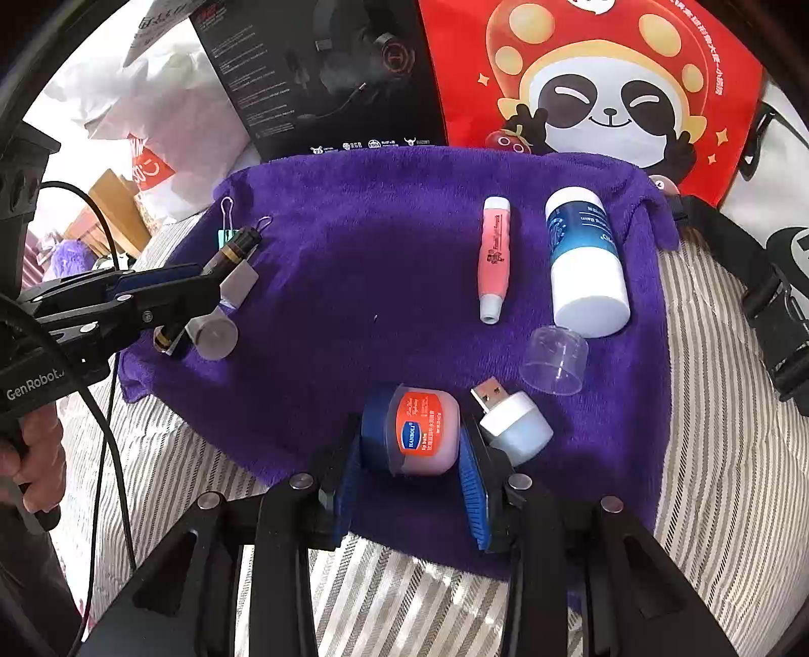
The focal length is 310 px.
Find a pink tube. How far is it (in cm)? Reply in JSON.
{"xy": [493, 258], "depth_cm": 15.0}
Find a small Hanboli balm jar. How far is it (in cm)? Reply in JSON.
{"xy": [420, 435], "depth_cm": 10.4}
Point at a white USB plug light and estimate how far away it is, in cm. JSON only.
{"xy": [511, 422], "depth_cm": 10.3}
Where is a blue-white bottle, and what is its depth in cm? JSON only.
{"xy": [587, 263], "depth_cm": 11.1}
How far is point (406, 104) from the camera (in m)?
0.190
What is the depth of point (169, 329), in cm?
11.9
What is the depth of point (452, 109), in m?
0.173
